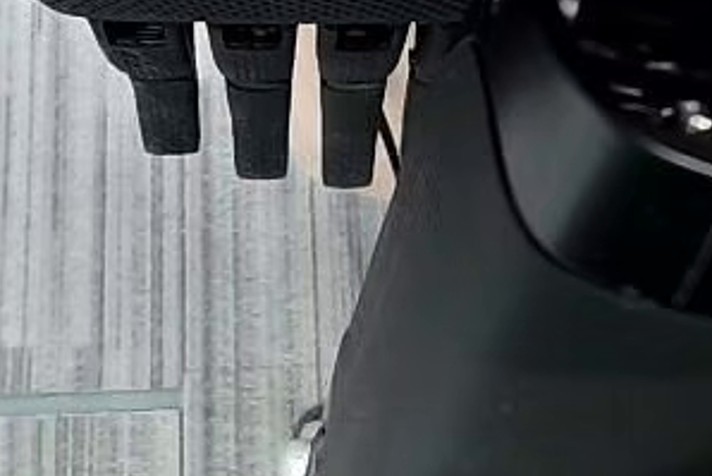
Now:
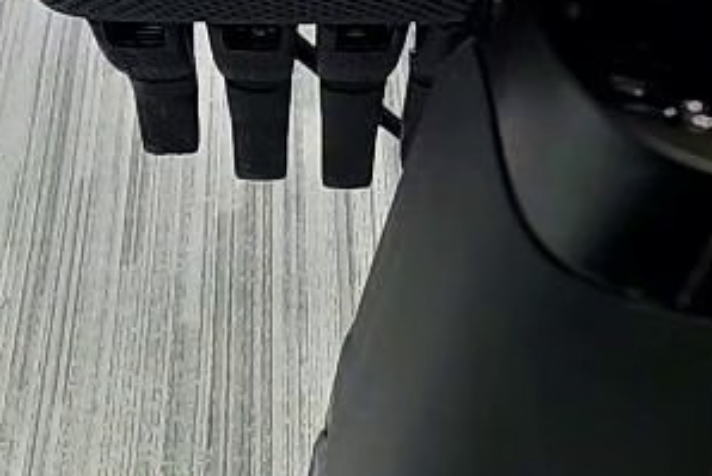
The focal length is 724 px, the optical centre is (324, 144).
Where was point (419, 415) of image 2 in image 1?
on the gripper
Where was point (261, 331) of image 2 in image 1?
out of view
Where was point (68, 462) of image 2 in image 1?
out of view
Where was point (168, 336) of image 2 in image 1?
out of view
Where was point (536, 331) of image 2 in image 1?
on the gripper
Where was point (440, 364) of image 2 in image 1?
on the gripper
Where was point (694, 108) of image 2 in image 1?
on the gripper
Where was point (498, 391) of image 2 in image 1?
on the gripper
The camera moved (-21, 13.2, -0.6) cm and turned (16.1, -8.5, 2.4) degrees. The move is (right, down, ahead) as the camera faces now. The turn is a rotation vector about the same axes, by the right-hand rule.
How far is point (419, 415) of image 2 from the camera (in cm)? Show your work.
In image 1: it moves with the camera, so can't triangulate
Estimated depth: about 7.2 cm
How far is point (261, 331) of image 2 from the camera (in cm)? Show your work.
In image 1: out of view, so can't triangulate
Estimated depth: about 66.2 cm
